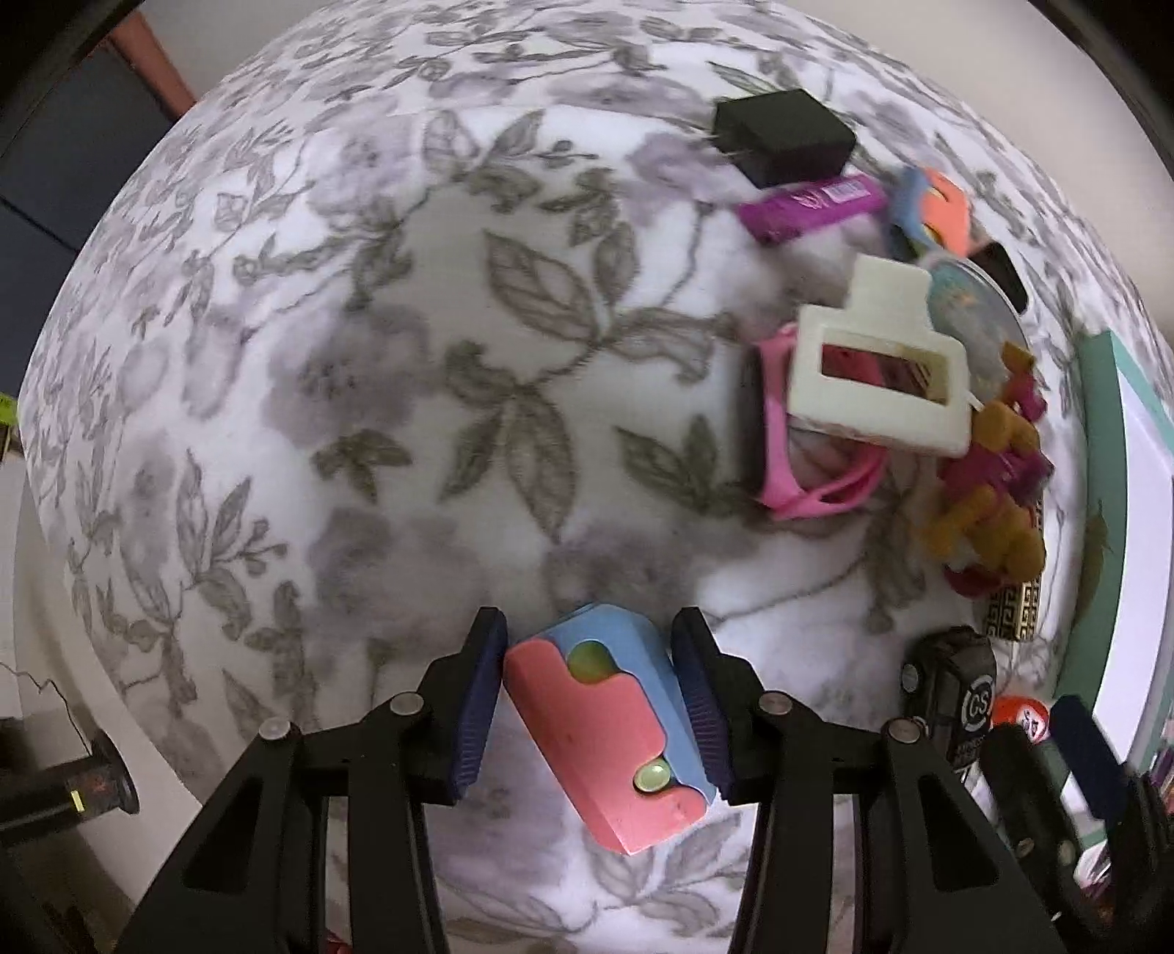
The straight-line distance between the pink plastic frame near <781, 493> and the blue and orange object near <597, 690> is 7.1 cm.
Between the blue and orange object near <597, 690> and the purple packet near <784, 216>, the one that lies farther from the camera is the purple packet.
